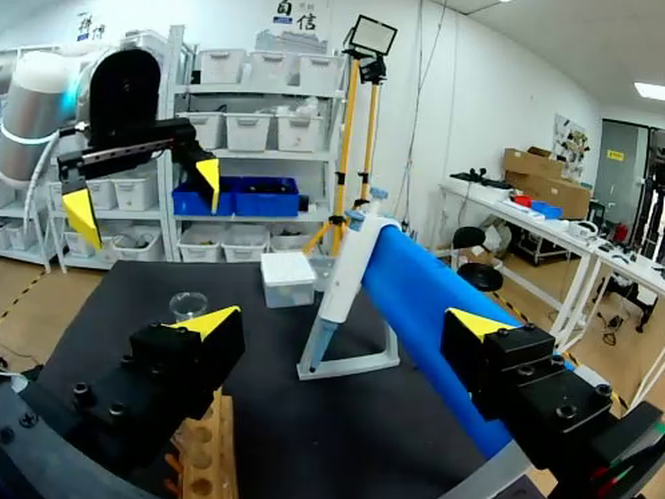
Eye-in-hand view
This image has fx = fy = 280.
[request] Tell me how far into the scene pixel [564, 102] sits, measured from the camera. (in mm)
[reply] Looks like 2679 millimeters.
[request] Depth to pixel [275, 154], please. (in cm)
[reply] Around 166.1 centimeters.
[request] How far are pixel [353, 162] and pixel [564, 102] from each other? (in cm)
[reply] 356.3 centimeters or so.
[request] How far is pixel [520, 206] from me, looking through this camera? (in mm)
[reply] Depth: 1654 millimeters.
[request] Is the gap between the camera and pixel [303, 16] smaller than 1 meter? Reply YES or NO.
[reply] NO
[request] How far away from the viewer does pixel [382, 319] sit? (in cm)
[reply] 55.7 centimeters.
